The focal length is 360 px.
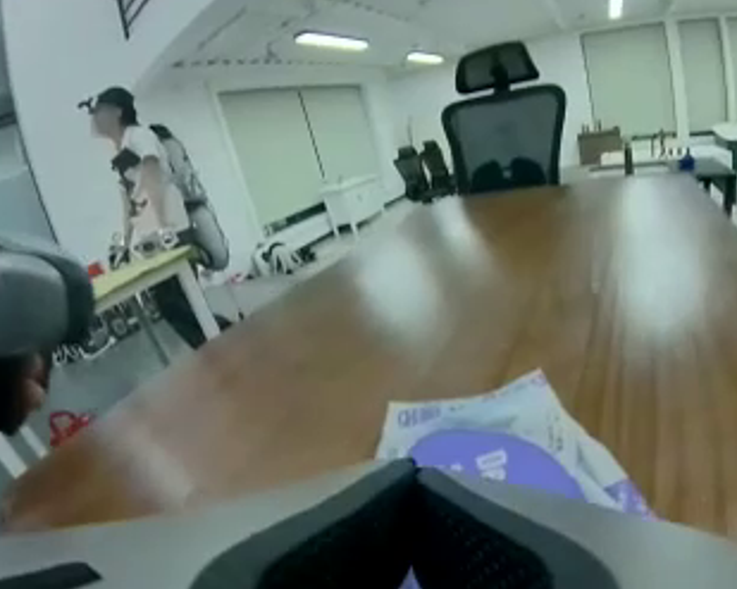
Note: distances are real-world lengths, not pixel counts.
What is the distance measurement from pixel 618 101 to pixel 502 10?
2.472 metres

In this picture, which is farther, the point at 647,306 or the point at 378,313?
the point at 378,313

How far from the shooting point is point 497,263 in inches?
16.71

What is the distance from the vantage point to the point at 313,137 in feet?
18.823

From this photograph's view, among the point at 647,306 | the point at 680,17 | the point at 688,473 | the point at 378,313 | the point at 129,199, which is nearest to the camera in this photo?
the point at 688,473

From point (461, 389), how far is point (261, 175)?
538.1cm

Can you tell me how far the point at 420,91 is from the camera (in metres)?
5.814

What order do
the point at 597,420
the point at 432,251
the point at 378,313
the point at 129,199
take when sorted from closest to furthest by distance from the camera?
the point at 597,420
the point at 378,313
the point at 432,251
the point at 129,199

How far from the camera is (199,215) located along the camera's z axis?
6.244 ft

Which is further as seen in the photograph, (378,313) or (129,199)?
(129,199)

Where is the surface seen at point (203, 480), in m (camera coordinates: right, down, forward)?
(-0.122, 0.134, 0.240)

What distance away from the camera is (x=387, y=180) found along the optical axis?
263.29 inches

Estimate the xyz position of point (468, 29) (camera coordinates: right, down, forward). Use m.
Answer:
(1.408, -4.056, 4.590)

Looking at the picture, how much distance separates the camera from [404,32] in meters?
4.314

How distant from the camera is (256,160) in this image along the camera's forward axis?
495.2cm

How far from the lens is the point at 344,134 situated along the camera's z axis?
6.256 m

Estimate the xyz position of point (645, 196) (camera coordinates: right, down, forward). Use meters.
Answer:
(0.465, -0.169, 0.491)

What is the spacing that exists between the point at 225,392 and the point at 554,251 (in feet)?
1.321

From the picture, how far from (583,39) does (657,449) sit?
680.3 cm

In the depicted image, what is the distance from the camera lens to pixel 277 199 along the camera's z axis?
531.5 cm

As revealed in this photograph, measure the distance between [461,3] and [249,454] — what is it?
5.080m

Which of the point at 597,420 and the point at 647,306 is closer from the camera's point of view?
the point at 597,420

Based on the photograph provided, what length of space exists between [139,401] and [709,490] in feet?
1.621
